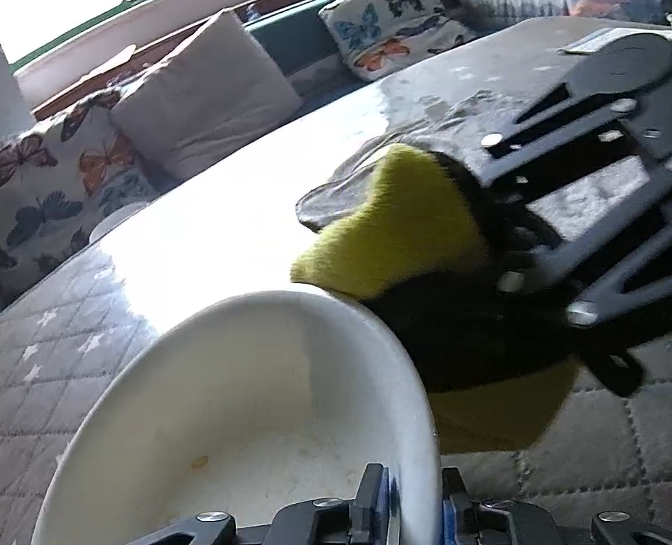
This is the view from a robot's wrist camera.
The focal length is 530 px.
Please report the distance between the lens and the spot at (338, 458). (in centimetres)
17.4cm.
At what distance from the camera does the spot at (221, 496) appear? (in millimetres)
197mm.
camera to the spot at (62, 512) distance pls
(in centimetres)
18.7cm.
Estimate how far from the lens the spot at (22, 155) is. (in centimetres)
138.5cm.
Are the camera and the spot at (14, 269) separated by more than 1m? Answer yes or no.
Yes.
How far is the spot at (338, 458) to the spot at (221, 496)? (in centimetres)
5.8cm.
